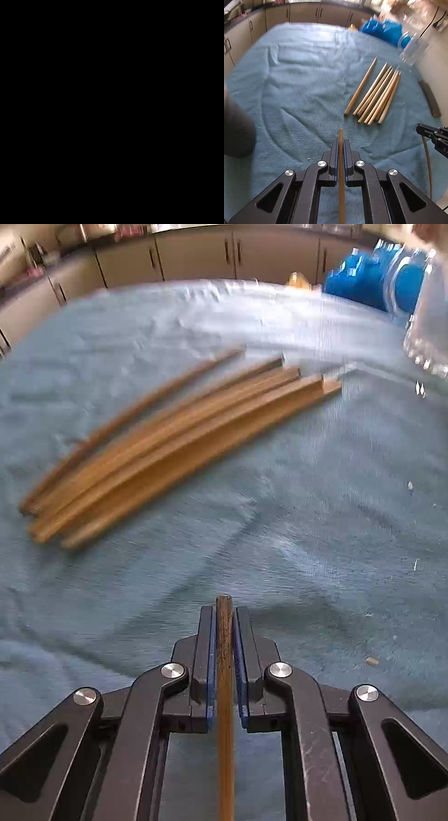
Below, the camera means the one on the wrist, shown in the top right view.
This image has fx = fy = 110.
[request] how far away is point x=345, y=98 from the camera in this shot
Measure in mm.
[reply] approximately 193 millimeters
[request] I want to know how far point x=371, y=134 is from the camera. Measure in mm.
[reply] approximately 171 millimeters
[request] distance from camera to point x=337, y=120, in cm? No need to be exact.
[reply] approximately 17 centimeters
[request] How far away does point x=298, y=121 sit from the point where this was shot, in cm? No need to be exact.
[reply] approximately 15 centimeters
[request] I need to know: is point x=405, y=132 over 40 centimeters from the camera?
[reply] no
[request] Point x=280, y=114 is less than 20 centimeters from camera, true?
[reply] yes
